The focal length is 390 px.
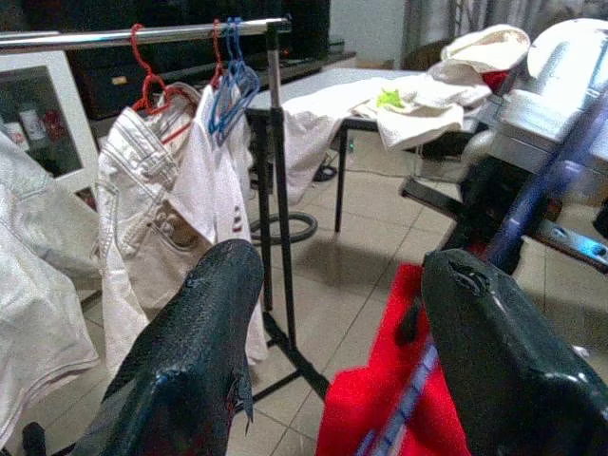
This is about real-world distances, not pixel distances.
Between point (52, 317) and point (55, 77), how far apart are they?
825 millimetres

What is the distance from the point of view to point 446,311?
85 mm

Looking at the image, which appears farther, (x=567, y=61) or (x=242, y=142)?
(x=242, y=142)

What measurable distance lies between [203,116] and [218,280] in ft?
1.903

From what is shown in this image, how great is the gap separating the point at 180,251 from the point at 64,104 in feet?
2.529

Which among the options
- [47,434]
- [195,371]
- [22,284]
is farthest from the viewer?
[47,434]

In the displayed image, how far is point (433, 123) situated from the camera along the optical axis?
76.1 cm

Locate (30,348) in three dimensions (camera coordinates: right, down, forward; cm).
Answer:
(-39.6, 17.0, 55.6)

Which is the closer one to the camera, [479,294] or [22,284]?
[479,294]

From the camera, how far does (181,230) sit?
681mm

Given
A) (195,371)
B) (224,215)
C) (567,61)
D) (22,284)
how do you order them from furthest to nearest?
(224,215)
(22,284)
(567,61)
(195,371)

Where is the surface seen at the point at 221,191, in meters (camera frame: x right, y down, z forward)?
(-0.151, -0.068, 0.693)

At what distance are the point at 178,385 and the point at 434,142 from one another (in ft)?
2.656

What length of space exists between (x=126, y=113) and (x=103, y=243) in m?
0.195

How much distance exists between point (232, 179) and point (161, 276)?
21.8 cm

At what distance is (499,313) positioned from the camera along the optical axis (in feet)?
0.225

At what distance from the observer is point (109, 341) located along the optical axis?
0.586 meters

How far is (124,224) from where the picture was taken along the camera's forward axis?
0.607 metres

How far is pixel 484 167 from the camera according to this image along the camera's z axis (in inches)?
8.30

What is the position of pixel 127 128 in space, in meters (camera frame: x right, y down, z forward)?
(-0.264, -0.149, 0.572)

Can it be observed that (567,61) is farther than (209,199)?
No

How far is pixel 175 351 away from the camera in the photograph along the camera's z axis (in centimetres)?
6.1

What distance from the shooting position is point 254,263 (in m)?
0.094
